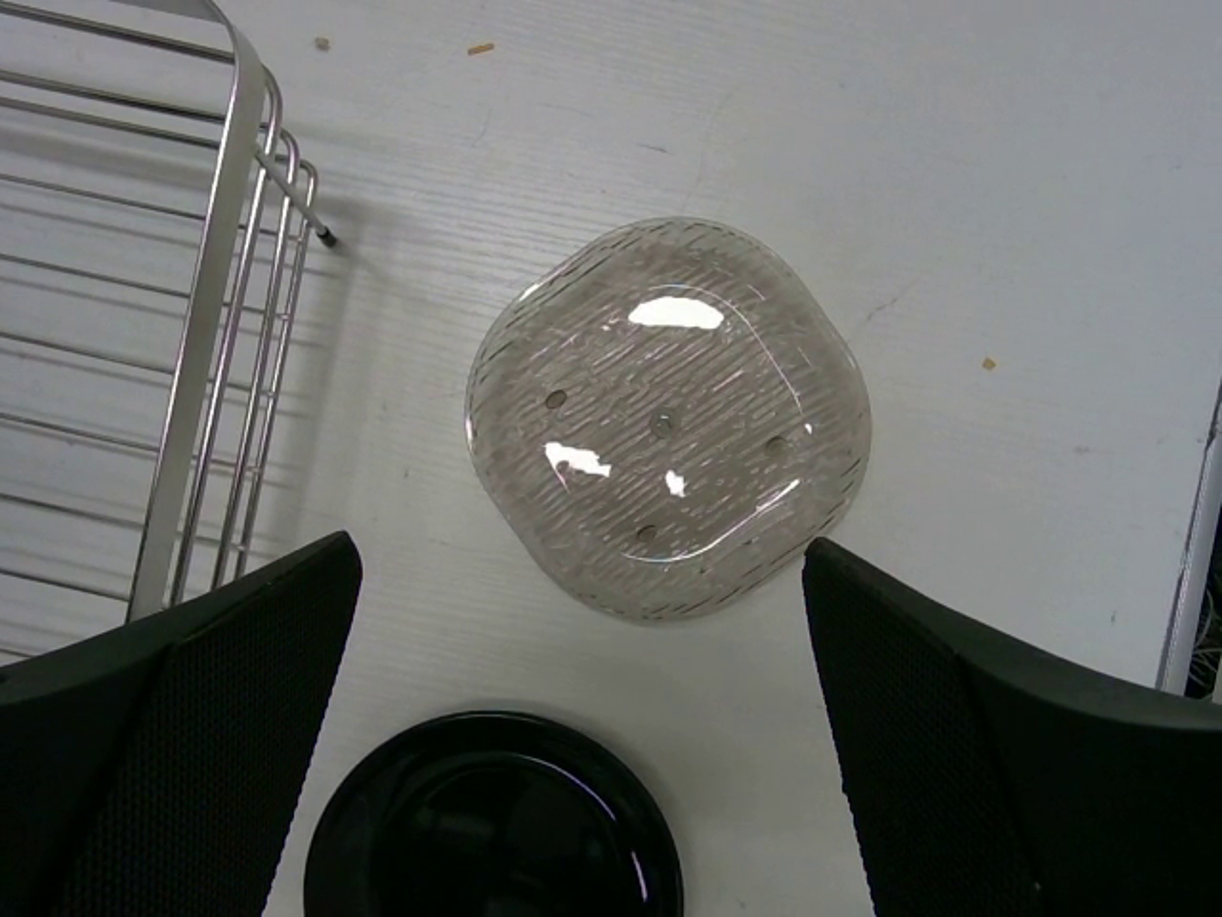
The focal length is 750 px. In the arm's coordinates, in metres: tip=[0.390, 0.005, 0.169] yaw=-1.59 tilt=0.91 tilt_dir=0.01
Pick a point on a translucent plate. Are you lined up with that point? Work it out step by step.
Translucent plate: pixel (669, 405)
Where the gripper would land if lowered vertically: (607, 517)
Gap right in the picture ≈ 0.024 m
Gap up in the picture ≈ 0.045 m
Picture right, in the arm's axes = (cos(yaw), sin(yaw)) = (cos(-1.59), sin(-1.59)) = (-0.019, -1.000)
Picture up, in the arm's axes = (-sin(yaw), cos(yaw)) = (1.000, -0.019)
Move = gap right × picture right + gap up × picture up = 0.024 × (-0.019, -1.000) + 0.045 × (1.000, -0.019) = (0.045, -0.025) m
Goal = tip + move = (0.390, 0.005) + (0.045, -0.025) = (0.435, -0.020) m
Distance to move = √(0.045² + (-0.025)²) = 0.051 m
Lined up (within 0.02 m)? 0.051 ≥ 0.02, so no
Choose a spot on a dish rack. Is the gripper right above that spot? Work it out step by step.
Dish rack: pixel (159, 224)
Where the gripper would land if lowered vertically: (607, 517)
Gap right in the picture ≈ -0.189 m
Gap up in the picture ≈ 0.120 m
Picture right, in the arm's axes = (cos(yaw), sin(yaw)) = (cos(-1.59), sin(-1.59)) = (-0.019, -1.000)
Picture up, in the arm's axes = (-sin(yaw), cos(yaw)) = (1.000, -0.019)
Move = gap right × picture right + gap up × picture up = -0.189 × (-0.019, -1.000) + 0.120 × (1.000, -0.019) = (0.124, 0.187) m
Goal = tip + move = (0.390, 0.005) + (0.124, 0.187) = (0.514, 0.192) m
Distance to move = √(0.124² + 0.187²) = 0.224 m
Lined up (within 0.02 m)? 0.224 ≥ 0.02, so no
